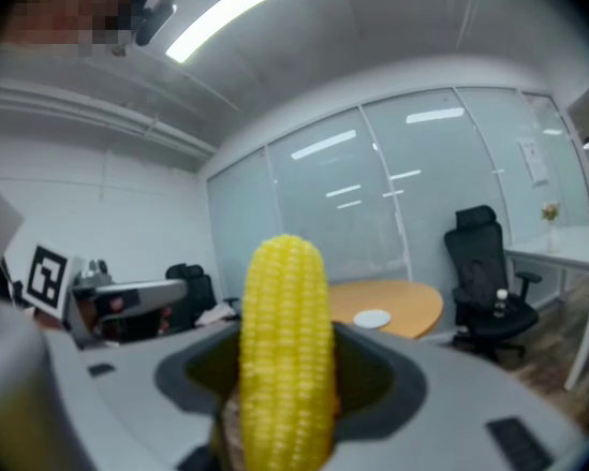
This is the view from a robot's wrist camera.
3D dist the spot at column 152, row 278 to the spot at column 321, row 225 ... 1.9 m.
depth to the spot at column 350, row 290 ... 1.1 m.
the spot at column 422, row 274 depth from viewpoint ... 1.1 m.
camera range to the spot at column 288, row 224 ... 1.6 m.
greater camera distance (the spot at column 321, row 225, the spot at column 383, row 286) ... The spot at column 321, row 225.
